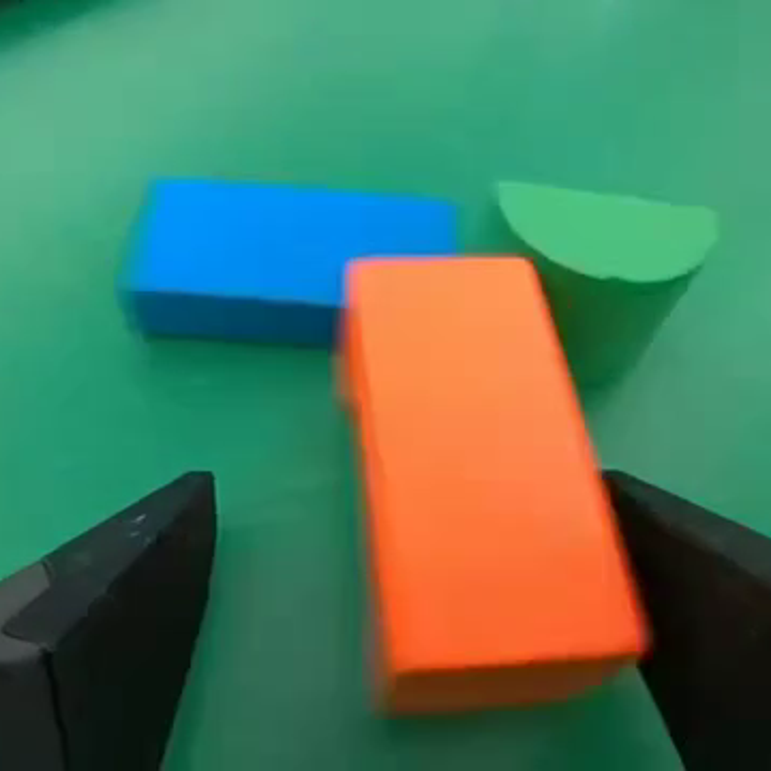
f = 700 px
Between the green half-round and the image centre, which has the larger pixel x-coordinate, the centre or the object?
The object
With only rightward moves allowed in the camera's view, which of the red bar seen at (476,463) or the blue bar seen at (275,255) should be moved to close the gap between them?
The blue bar
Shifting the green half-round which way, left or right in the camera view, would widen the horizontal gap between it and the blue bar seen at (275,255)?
Right
